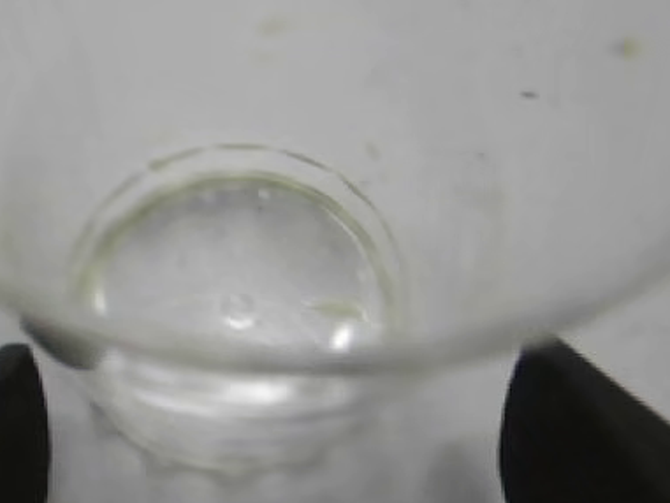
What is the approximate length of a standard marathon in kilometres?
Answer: A standard marathon is approximately 42.2 kilometres long.
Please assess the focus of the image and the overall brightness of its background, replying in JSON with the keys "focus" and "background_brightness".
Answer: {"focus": "blurry", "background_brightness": "light"}
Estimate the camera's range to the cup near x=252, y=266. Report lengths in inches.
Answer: 5.9 inches.
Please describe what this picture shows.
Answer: The picture shows a close view of a clear, transparent vessel with a round base, set against a pale background, with dark gripper fingers at the lower left and lower right edges.
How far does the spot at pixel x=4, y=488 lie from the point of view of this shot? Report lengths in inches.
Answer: 3.9 inches.
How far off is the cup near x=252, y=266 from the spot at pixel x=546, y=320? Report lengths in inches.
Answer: 2.0 inches.
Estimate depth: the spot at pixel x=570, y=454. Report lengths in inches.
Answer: 4.1 inches.
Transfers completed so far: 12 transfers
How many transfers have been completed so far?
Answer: 12 transfers have been completed so far.
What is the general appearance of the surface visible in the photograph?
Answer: The surface is plain and pale, whitish-grey in colour.
